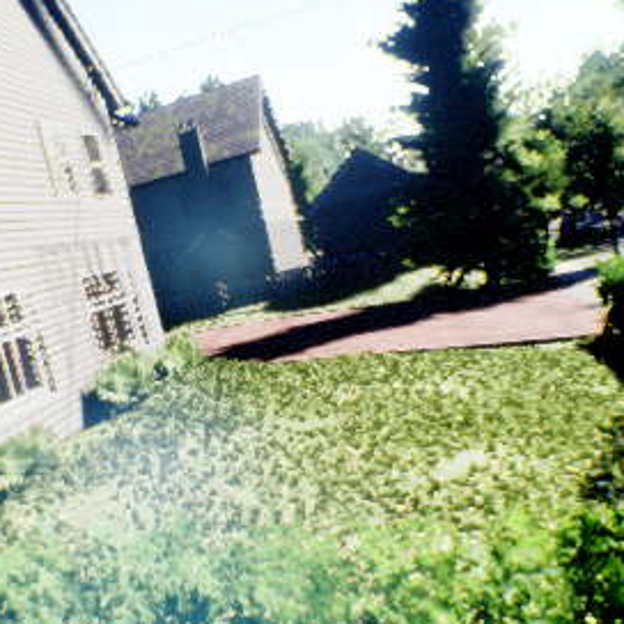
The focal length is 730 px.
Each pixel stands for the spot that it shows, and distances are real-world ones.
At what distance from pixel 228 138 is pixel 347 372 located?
2259 cm

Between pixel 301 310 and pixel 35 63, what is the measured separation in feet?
58.7

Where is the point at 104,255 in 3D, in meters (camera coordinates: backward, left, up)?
(-16.16, 4.73, 1.27)

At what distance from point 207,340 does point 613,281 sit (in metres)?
13.7

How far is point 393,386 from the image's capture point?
15181 millimetres

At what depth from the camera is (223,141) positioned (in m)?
36.7

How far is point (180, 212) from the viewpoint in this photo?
120 feet

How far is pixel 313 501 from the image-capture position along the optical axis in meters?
9.33

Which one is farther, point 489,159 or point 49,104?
point 489,159

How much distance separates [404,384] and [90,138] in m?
9.32

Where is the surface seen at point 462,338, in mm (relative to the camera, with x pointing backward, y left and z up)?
(-20047, -3771, -731)

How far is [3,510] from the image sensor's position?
9064mm

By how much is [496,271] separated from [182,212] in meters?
15.6

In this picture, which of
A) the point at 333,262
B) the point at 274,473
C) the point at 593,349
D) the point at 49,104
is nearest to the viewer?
the point at 274,473

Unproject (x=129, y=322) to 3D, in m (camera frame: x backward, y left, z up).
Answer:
(-17.64, 4.53, -0.27)

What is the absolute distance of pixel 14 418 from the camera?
11.2 metres

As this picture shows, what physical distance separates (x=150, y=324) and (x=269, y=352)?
4.37m

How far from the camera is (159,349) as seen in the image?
57.5 feet

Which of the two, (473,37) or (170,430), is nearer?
(170,430)

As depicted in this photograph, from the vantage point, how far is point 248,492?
383 inches

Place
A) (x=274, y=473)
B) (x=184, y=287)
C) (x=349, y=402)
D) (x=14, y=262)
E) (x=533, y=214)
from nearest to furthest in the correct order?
(x=274, y=473) < (x=14, y=262) < (x=349, y=402) < (x=533, y=214) < (x=184, y=287)

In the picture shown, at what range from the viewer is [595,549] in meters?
4.08

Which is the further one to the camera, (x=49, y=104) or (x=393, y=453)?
(x=49, y=104)
